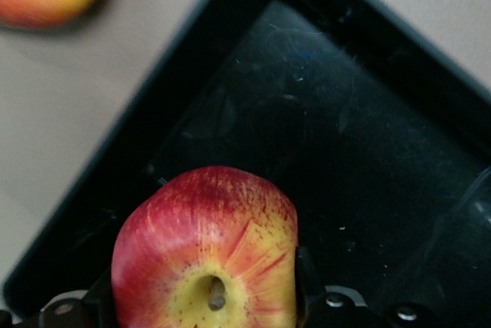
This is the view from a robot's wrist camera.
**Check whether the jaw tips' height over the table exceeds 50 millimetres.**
yes

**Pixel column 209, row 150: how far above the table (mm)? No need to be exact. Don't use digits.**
zero millimetres

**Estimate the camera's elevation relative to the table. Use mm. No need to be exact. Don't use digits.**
two hundred fifty-six millimetres

